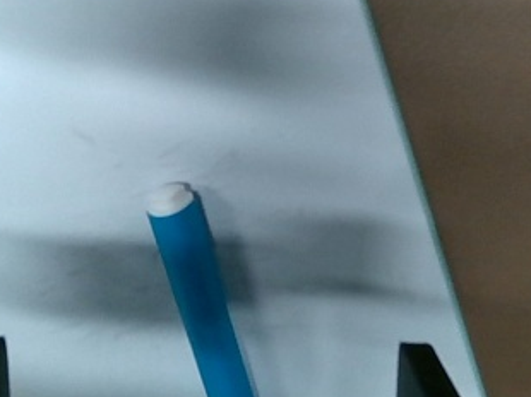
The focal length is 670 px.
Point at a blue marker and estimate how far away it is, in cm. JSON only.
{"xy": [177, 221], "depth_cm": 20.6}
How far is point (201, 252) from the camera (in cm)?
21.0
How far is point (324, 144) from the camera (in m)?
0.213
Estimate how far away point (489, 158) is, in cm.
21.6
